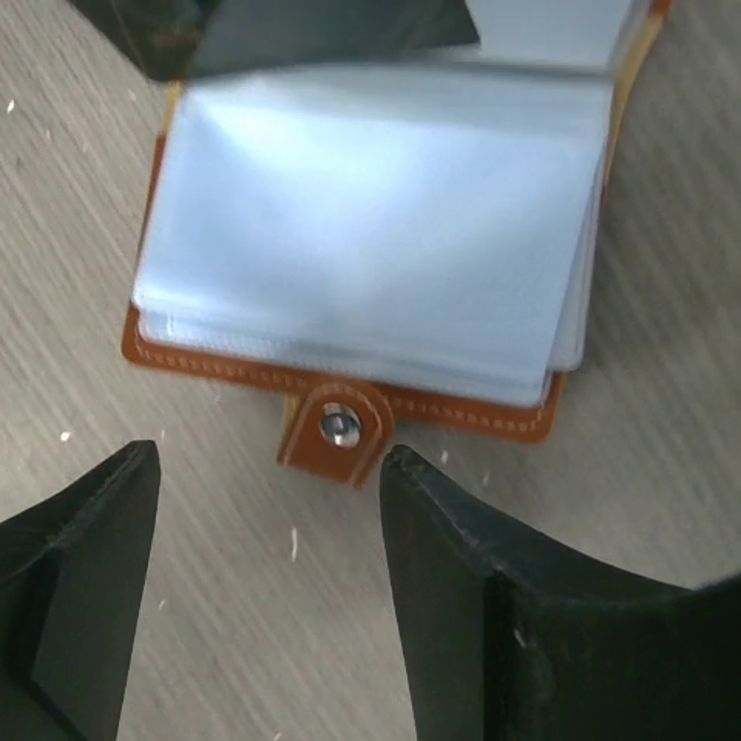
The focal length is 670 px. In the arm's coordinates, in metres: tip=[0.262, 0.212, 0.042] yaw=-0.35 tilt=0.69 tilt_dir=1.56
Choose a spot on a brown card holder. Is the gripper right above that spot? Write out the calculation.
Brown card holder: at (341, 409)
Spot straight below the gripper: (276, 444)
Error right in the picture ≈ 0.017 m
Error up in the picture ≈ 0.012 m
Picture right, in the arm's axes = (cos(yaw), sin(yaw)) = (cos(-0.35), sin(-0.35)) = (0.939, -0.343)
Picture up, in the arm's axes = (-sin(yaw), cos(yaw)) = (0.343, 0.939)
Move = error right × picture right + error up × picture up = 0.017 × (0.939, -0.343) + 0.012 × (0.343, 0.939) = (0.020, 0.005) m
Goal = tip + move = (0.262, 0.212) + (0.020, 0.005) = (0.282, 0.217) m
Distance to move = √(0.020² + 0.005²) = 0.021 m
Lined up (within 0.02 m)? 0.021 ≥ 0.02, so no
